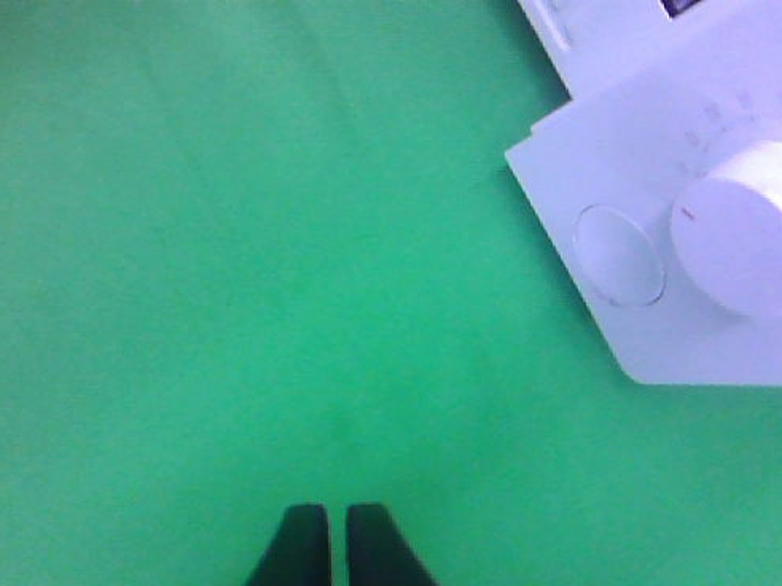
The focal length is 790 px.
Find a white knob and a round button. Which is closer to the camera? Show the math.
White knob: pixel (757, 222), depth: about 17.3 cm
Round button: pixel (618, 255), depth: about 23.3 cm
Comparison: 17.3 < 23.3
Answer: white knob
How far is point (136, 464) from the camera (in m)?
0.24
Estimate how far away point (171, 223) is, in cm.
24.4
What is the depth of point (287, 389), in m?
0.25
